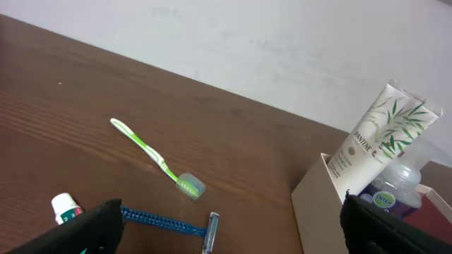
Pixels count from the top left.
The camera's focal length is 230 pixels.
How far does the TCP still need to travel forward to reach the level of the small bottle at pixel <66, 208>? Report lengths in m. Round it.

approximately 0.09 m

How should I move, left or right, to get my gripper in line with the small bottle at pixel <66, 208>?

left

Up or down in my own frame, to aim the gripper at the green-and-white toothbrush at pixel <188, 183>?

down

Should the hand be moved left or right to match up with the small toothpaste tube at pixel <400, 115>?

right

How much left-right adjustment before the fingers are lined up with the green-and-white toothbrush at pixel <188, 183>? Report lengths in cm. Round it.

5 cm to the left

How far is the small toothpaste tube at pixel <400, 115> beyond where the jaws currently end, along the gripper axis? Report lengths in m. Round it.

approximately 0.14 m

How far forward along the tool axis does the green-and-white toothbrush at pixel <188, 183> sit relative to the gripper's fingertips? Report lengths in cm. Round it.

approximately 16 cm

